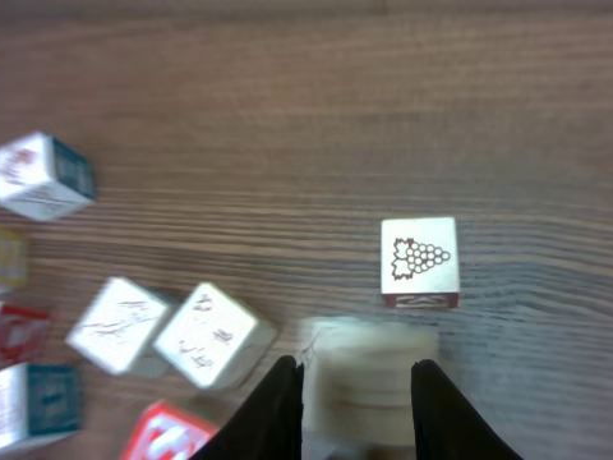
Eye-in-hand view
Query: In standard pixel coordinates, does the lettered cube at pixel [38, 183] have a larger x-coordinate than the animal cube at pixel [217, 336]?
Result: no
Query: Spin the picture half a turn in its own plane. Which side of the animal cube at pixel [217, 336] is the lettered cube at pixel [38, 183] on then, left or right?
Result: right
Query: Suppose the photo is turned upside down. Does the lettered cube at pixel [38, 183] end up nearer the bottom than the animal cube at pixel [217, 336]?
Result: yes
